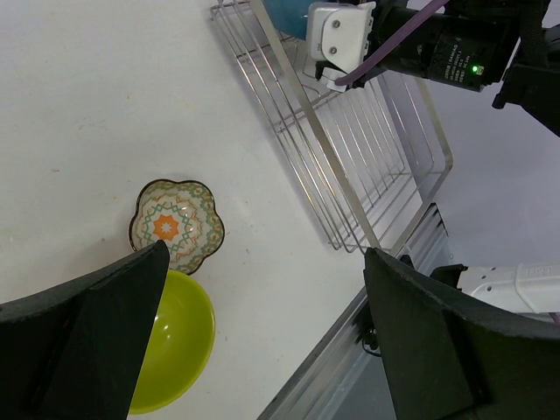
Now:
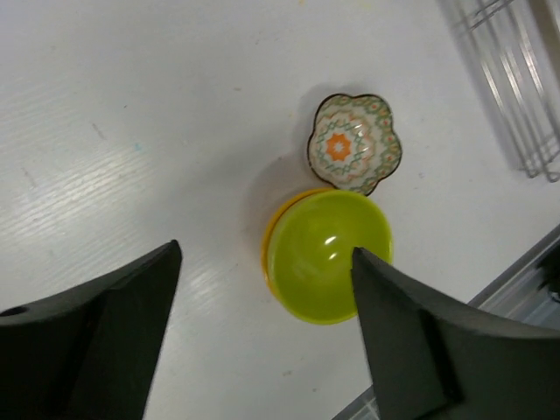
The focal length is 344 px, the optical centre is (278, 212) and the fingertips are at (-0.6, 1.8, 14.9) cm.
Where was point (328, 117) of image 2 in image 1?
[155, 200]
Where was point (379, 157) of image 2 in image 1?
[205, 236]
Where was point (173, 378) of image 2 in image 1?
out of view
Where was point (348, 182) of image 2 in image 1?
[176, 260]
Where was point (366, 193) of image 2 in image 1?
[191, 271]
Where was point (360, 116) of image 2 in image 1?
[186, 199]
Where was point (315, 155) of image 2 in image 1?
[141, 235]
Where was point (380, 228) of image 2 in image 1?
[202, 307]
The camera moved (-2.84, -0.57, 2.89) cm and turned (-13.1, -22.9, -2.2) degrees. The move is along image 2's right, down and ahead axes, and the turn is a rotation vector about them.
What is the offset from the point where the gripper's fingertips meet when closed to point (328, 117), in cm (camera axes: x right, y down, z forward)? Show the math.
Match in image 1: (155, 200)
Lens distortion: small
Without the rotation = (155, 200) rotated by (13.1, 22.9, 2.2) degrees = (298, 119)
Parallax in x = 298 - 328 = -30 px
Pixels from centre = 298 - 278 = 20 px
Depth = (focal length × move right - pixels from centre × move ahead) / parallax = (344 × (-2.84) - 20 × 2.89) / (-30) = (-976.96 - 57.8) / (-30) = -1034.76 / (-30) = 34.5 cm
Right of the camera = (x - centre x) × depth / focal length = (328 - 278) × 34.5 / 344 = 5.0 cm
Down from the camera = (y - centre y) × depth / focal length = (117 - 212) × 34.5 / 344 = -9.5 cm
From the fingertips = (right, down, depth) - fingertips = (5.0, -9.5, 34.5) - (-0.6, 1.8, 14.9) = (5.6, -11.3, 19.6) cm
Between the fingers? no
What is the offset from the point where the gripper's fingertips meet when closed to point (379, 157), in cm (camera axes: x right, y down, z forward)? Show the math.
Match in image 1: (205, 236)
Lens distortion: small
Without the rotation = (205, 236) rotated by (13.1, 22.9, 2.2) degrees = (346, 156)
Parallax in x = 346 - 379 = -33 px
Pixels from centre = 346 - 278 = 68 px
Depth = (focal length × move right - pixels from centre × move ahead) / parallax = (344 × (-2.84) - 68 × 2.89) / (-33) = (-976.96 - 196.52) / (-33) = -1173.48 / (-33) = 35.6 cm
Right of the camera = (x - centre x) × depth / focal length = (379 - 278) × 35.6 / 344 = 10.5 cm
Down from the camera = (y - centre y) × depth / focal length = (157 - 212) × 35.6 / 344 = -5.7 cm
From the fingertips = (right, down, depth) - fingertips = (10.5, -5.7, 35.6) - (-0.6, 1.8, 14.9) = (11.1, -7.5, 20.7) cm
Between the fingers? no
